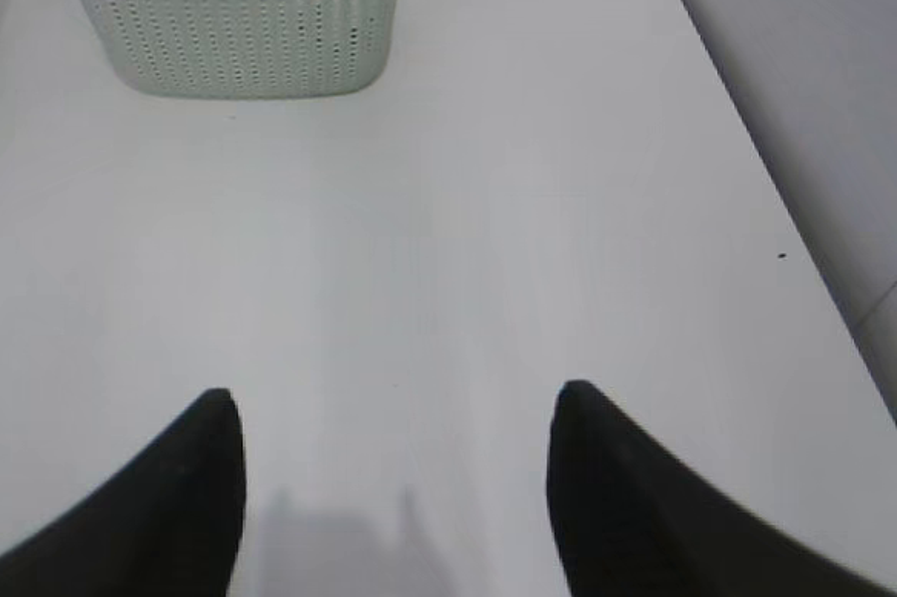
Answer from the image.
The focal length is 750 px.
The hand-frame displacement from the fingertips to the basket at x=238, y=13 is 3.5 inches to the left, 1.3 inches up and 15.0 inches forward.
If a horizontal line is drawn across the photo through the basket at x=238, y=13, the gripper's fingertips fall below it.
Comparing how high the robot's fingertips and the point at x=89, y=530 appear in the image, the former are higher.
